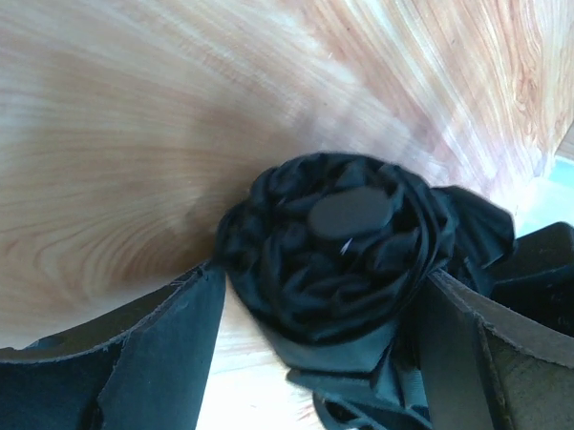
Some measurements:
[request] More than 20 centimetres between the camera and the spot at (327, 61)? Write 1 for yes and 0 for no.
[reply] 0
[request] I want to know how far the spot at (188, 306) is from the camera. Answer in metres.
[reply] 0.110
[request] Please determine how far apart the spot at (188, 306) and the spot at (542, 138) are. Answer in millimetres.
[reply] 531
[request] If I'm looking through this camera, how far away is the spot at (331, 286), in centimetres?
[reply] 11.9
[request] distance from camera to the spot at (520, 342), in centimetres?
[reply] 7.3
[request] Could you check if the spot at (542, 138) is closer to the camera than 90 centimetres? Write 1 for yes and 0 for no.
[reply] 1
